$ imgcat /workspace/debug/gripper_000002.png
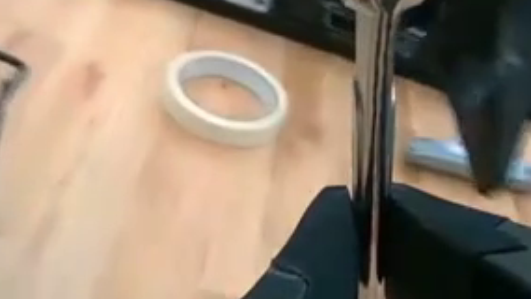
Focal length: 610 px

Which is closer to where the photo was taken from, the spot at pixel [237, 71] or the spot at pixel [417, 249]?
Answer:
the spot at pixel [417, 249]
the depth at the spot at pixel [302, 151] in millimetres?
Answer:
approx. 493 mm
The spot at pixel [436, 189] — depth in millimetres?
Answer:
approx. 506 mm
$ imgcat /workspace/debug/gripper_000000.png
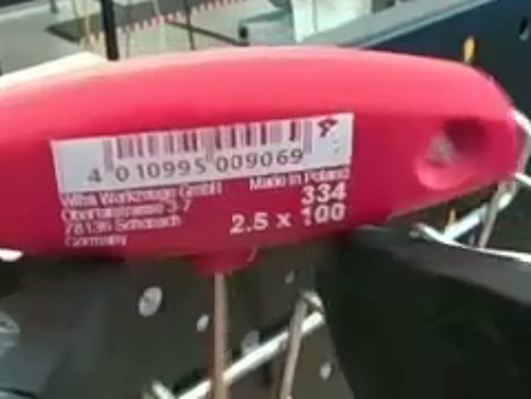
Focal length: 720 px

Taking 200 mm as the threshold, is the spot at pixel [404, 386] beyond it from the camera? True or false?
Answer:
false
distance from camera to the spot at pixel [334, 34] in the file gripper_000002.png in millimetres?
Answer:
approx. 612 mm
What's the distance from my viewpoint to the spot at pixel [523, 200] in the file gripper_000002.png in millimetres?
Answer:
approx. 534 mm
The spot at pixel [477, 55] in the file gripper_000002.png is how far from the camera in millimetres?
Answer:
approx. 189 mm
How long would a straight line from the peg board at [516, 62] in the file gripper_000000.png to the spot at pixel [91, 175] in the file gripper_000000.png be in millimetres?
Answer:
approx. 153 mm
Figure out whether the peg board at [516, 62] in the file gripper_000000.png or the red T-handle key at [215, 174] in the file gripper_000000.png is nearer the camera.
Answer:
the red T-handle key
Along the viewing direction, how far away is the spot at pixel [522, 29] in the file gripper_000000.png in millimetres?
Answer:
approx. 202 mm
